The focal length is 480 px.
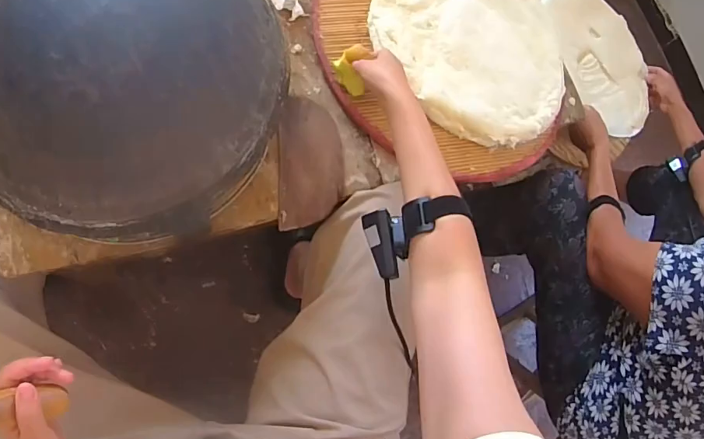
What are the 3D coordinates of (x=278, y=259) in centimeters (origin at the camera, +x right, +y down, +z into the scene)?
(-15.1, 8.3, 99.8)

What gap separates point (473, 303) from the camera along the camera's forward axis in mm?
372

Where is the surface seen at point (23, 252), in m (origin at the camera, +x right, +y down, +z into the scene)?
(-0.383, 0.054, 0.475)

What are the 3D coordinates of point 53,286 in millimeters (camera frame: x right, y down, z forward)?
(-599, 163, 849)

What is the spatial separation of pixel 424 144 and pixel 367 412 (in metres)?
0.28

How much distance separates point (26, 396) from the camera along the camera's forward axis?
260 millimetres

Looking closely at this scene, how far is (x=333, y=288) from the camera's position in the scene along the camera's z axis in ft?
1.83

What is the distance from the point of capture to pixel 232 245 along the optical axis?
38.13 inches

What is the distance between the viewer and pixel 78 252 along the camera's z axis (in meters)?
0.50

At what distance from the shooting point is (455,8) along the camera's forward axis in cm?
67.2

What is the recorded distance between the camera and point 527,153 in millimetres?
683

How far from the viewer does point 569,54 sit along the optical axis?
863 millimetres

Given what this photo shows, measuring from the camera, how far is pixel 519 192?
751mm
